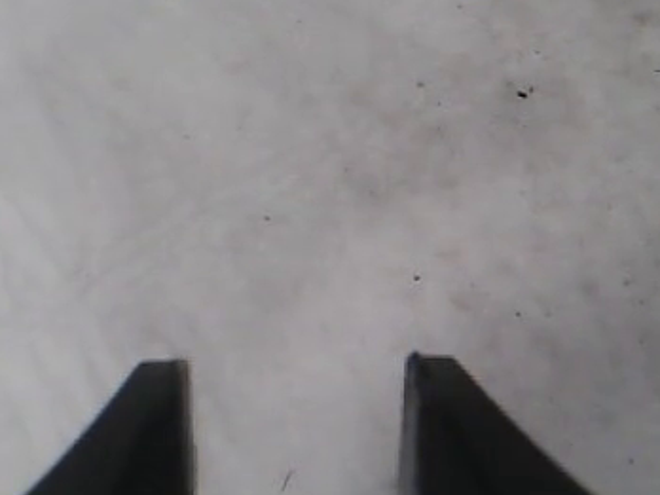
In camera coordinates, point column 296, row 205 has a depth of 261 mm.
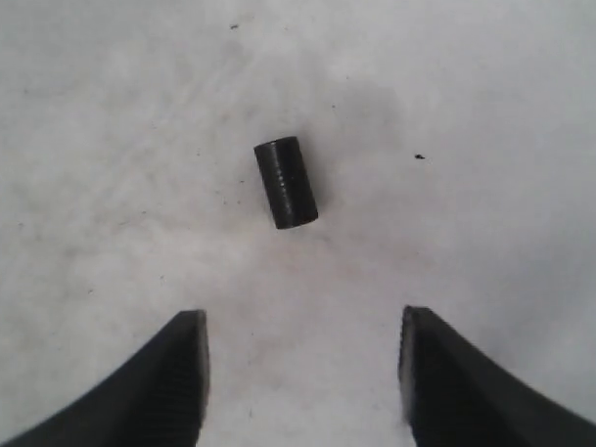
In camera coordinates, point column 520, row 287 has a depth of 225 mm.
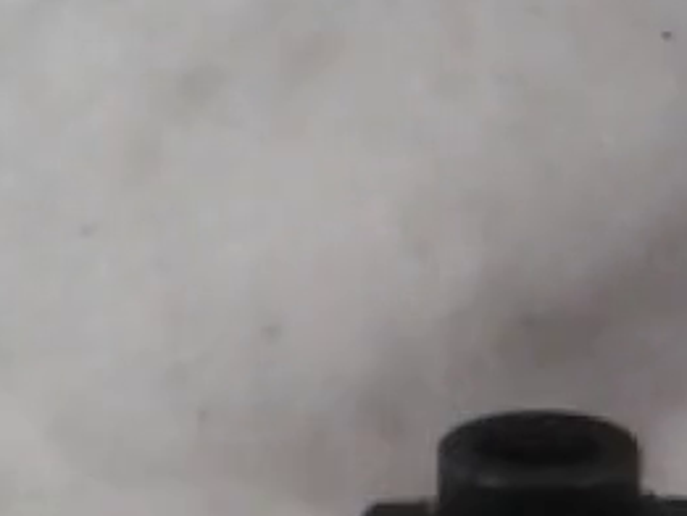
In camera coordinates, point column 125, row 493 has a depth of 135 mm.
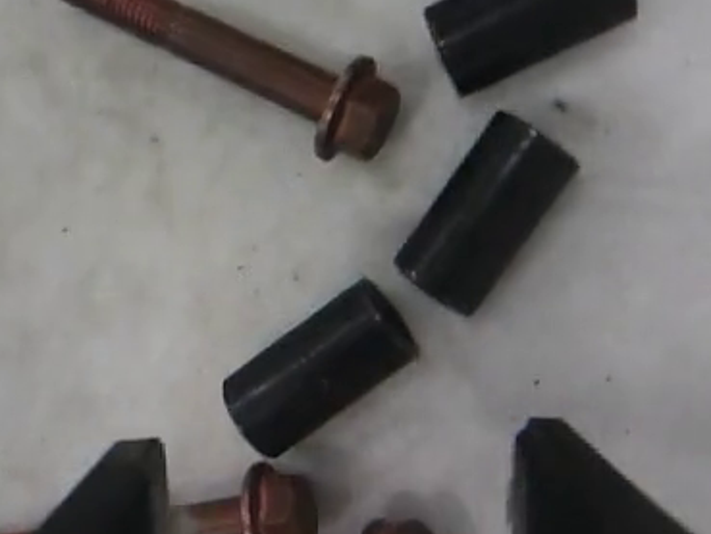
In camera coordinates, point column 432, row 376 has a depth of 188 mm.
